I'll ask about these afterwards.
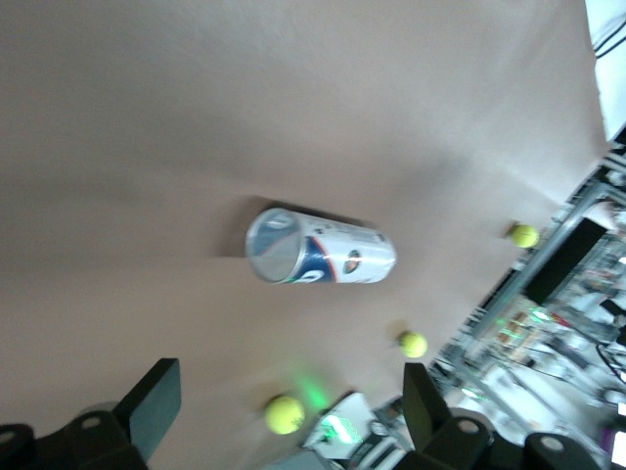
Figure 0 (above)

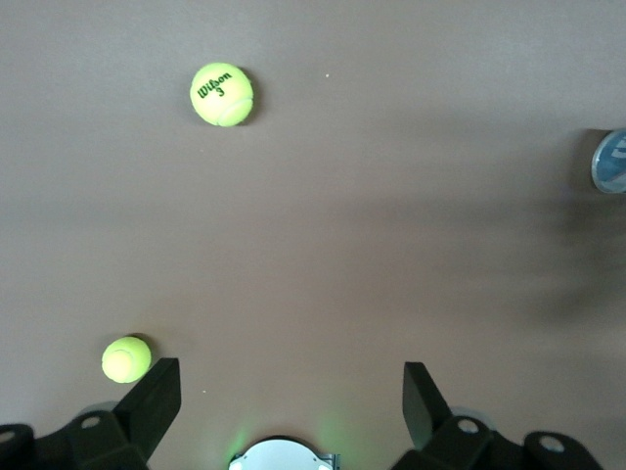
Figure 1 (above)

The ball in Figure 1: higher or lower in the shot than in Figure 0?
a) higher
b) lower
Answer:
a) higher
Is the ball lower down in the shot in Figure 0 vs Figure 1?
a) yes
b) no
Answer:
a) yes
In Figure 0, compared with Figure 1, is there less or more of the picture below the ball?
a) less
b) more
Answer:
a) less
